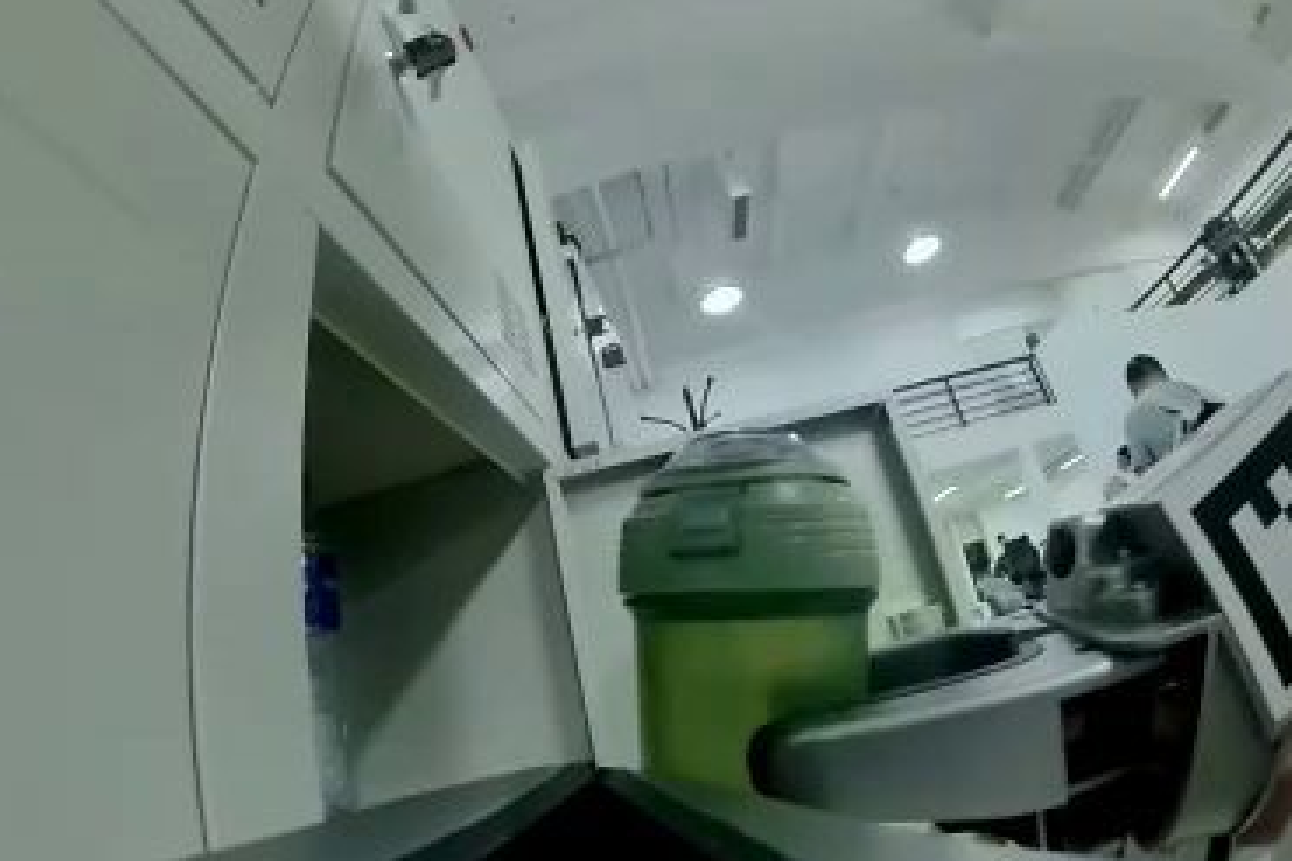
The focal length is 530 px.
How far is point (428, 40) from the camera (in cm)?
21.7
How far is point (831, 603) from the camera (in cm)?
13.9
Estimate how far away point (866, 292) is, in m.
4.761
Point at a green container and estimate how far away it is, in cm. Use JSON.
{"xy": [751, 554], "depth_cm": 13.8}
